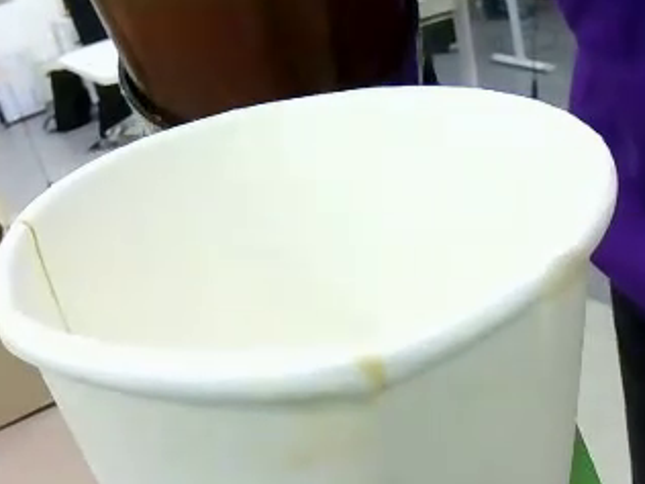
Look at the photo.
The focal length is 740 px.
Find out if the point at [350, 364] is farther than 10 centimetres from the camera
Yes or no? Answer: no
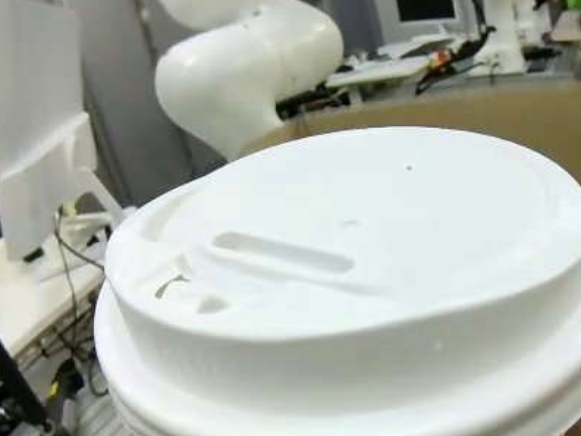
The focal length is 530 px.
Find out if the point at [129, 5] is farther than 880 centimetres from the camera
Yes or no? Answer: no
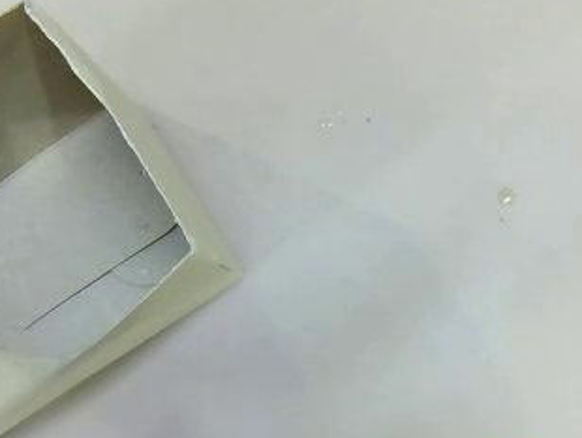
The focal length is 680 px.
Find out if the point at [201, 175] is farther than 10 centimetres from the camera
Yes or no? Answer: yes
